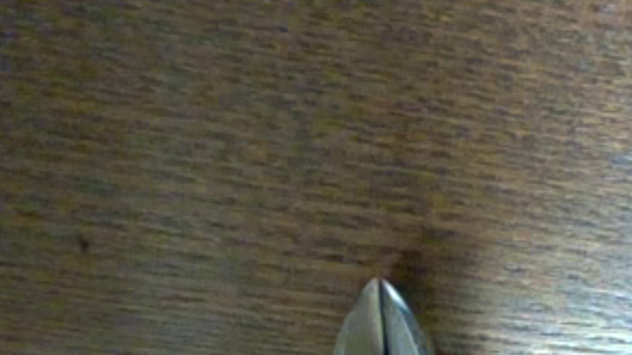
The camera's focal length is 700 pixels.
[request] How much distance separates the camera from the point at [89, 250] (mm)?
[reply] 96 millimetres
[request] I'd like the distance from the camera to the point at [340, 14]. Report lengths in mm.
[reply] 86 millimetres
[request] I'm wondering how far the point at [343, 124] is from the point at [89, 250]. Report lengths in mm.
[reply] 37 millimetres
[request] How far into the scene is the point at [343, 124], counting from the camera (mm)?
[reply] 88 millimetres
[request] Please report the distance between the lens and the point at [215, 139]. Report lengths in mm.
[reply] 90 millimetres
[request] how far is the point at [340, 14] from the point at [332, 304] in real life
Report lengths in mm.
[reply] 36 millimetres
